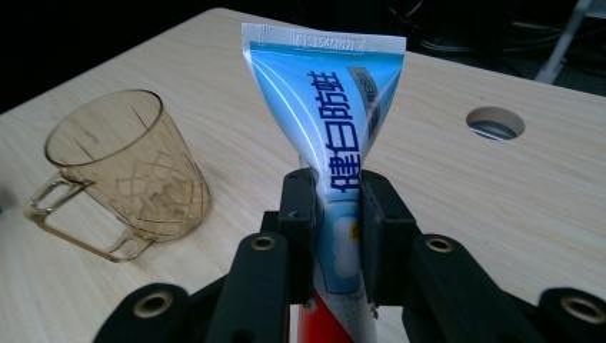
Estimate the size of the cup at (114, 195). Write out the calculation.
Physical size ~ 11.6 cm
Edge pixels: (70, 113), (144, 250)
Size in the image = sqrt((144 - 70)**2 + (250 - 113)**2) = 156 px
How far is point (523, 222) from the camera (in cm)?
22.4
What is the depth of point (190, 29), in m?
0.552
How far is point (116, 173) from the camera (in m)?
0.190
